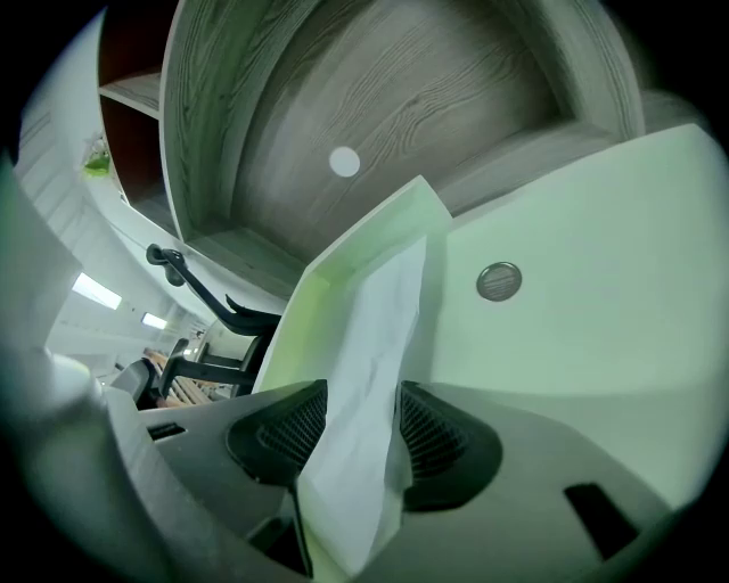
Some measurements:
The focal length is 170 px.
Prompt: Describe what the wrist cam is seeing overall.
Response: A fisheye view shows a gripper with two black textured fingers holding a white, crinkled, sheet-like item next to a pale open box or tray. Behind it is a grey wood-grain surface with raised sides, with dark shelf compartments at the upper left. A bright room with ceiling lights and some black equipment shows at the left edge.

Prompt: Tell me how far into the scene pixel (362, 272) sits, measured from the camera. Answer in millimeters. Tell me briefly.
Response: From the lens, pixel (362, 272) is about 221 mm away.

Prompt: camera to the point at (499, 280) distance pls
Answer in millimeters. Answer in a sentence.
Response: The distance between the lens and the point at (499, 280) is 92 mm.

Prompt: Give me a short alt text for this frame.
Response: Fisheye view of a gripper's black fingers holding a white crinkled item over a pale box and a wood-grain surface.

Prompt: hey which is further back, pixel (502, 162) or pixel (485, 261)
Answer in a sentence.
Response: From the camera's viewpoint, the farther of pixel (502, 162) and pixel (485, 261) is pixel (502, 162).

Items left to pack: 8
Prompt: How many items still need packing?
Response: There are 8 items left to pack.

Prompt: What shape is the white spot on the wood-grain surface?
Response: Round, like a flat disc.

